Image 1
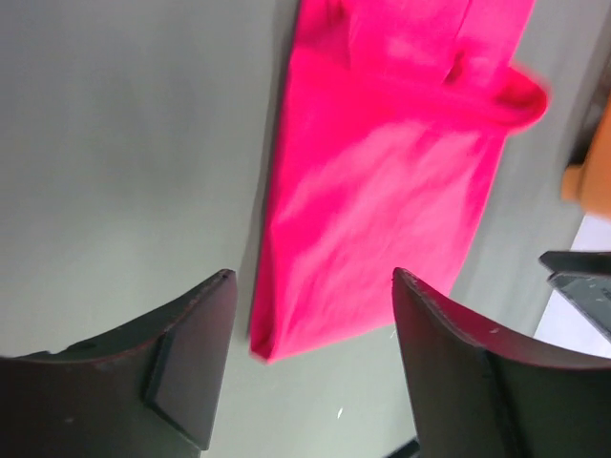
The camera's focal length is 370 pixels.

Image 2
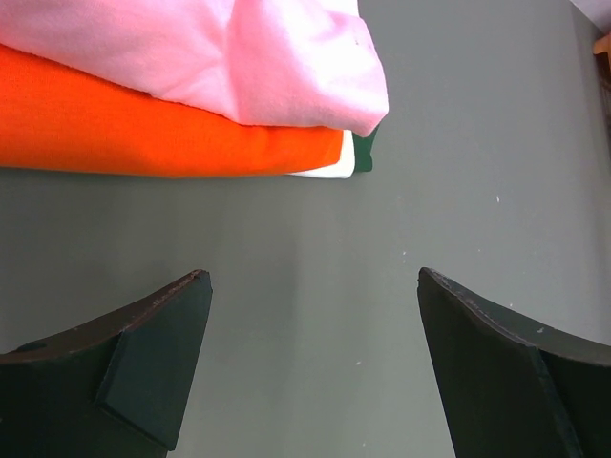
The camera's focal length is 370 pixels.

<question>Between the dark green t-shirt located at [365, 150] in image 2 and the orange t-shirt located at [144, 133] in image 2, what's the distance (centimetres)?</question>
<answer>17.0</answer>
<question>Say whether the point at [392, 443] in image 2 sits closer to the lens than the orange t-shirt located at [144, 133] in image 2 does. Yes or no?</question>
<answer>No</answer>
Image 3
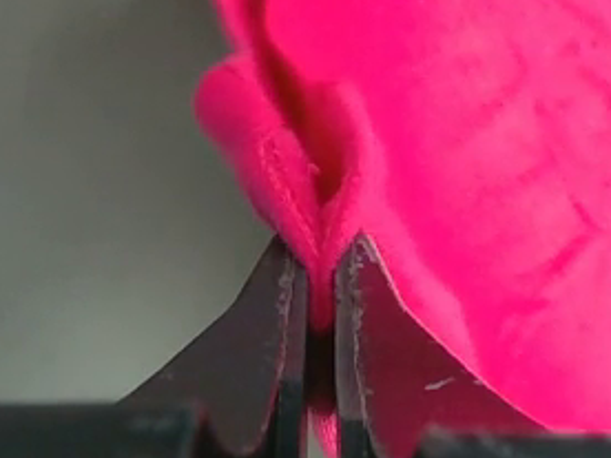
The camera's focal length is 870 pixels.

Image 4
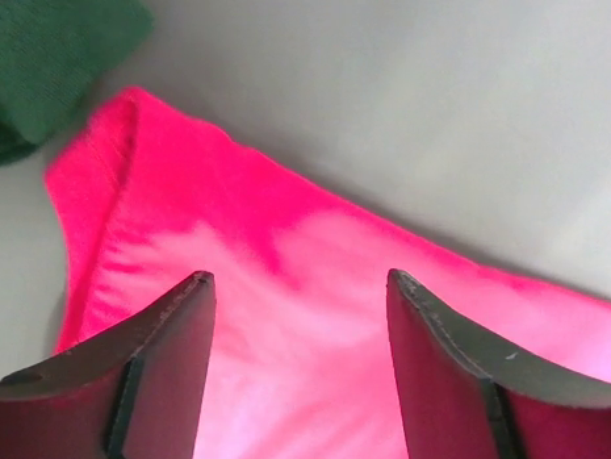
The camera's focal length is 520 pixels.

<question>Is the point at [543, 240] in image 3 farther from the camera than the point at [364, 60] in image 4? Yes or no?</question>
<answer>Yes</answer>
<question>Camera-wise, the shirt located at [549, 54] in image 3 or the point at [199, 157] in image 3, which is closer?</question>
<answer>point at [199, 157] in image 3</answer>
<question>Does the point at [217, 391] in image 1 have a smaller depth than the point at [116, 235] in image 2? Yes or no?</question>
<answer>Yes</answer>
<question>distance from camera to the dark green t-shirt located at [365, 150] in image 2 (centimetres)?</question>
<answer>28.3</answer>
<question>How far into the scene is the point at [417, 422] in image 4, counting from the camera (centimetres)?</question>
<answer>11.2</answer>
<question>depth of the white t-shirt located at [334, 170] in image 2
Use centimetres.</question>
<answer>24.5</answer>
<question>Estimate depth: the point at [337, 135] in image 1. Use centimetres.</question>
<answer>22.0</answer>
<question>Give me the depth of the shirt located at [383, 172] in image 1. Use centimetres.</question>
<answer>24.9</answer>
